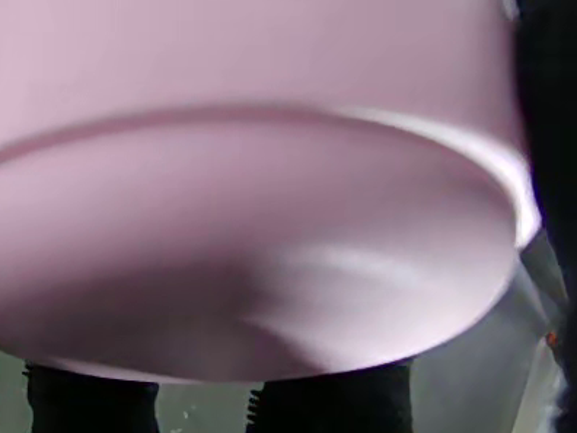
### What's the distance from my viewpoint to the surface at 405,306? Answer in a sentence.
The camera's distance to the surface at 405,306 comes out to 8.8 centimeters.

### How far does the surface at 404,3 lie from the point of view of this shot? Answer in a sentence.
The surface at 404,3 is at a depth of 7.8 centimeters.

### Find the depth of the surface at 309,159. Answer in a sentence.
The surface at 309,159 appears at a camera distance of 7.3 centimeters.

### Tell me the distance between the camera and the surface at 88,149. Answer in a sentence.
Relative to the camera, the surface at 88,149 sits at a depth of 7.0 centimeters.

